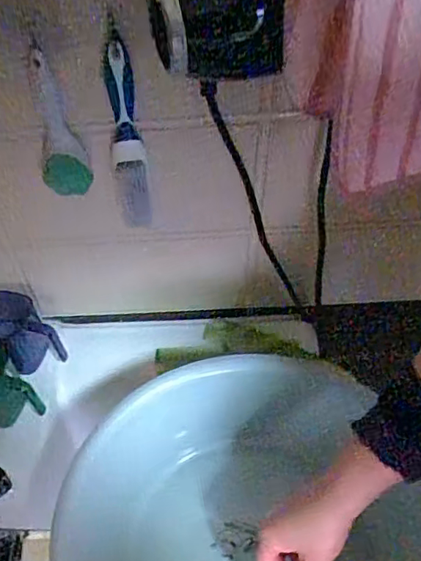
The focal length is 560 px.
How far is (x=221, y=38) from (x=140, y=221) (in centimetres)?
27.3

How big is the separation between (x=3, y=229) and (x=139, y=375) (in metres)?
0.270

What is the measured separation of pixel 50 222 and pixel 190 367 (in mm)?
233

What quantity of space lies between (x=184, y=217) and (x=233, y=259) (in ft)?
0.359

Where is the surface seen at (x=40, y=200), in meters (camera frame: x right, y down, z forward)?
(-0.188, -0.082, 0.619)

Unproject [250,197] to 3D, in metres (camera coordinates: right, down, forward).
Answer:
(0.040, -0.085, 0.655)

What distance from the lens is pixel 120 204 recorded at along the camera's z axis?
635mm

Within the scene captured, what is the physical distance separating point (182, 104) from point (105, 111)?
72 millimetres

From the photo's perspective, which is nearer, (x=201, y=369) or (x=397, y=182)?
(x=397, y=182)

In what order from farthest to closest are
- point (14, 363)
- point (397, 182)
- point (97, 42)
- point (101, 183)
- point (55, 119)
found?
point (14, 363), point (101, 183), point (55, 119), point (97, 42), point (397, 182)

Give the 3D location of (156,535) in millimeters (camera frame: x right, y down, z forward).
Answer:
(-65, 304, 613)

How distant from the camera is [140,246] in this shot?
0.707 meters

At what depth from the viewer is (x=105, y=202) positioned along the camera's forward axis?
0.635 meters

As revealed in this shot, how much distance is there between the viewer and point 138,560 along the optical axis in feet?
1.938

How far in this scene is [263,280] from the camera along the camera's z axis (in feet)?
2.515

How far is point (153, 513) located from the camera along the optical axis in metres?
0.623

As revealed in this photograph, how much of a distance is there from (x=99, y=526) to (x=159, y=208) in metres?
0.367

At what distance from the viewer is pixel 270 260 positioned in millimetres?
731

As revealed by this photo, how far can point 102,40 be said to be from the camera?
19.41 inches

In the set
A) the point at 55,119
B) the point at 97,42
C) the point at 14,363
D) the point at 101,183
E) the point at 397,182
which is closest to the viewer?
the point at 397,182

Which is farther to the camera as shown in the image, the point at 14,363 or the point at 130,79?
the point at 14,363

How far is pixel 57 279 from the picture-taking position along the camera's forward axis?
0.744 meters
